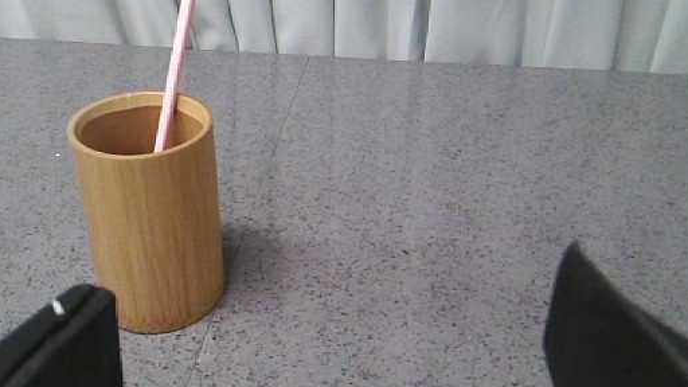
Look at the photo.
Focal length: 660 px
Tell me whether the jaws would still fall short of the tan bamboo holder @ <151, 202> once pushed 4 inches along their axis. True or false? True
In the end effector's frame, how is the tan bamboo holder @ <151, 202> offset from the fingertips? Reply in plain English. The gripper should go 4 inches to the left, 3 inches down and 9 inches forward.
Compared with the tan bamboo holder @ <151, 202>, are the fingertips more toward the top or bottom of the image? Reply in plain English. The fingertips are nearer the bottom of the image than the tan bamboo holder @ <151, 202>.
